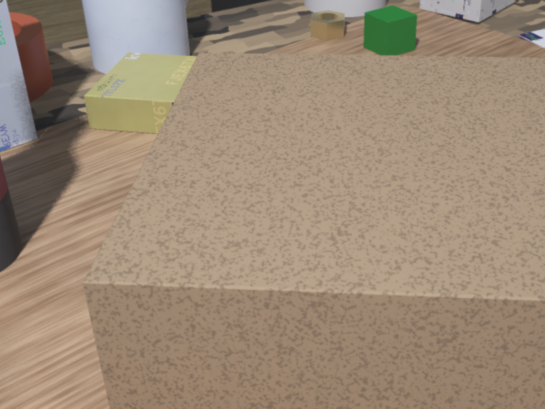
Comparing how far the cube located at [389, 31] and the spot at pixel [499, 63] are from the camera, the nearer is the spot at pixel [499, 63].
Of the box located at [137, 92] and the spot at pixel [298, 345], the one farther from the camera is the box located at [137, 92].
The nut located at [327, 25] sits 71.1cm from the camera.
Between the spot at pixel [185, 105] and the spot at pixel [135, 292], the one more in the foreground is the spot at pixel [135, 292].
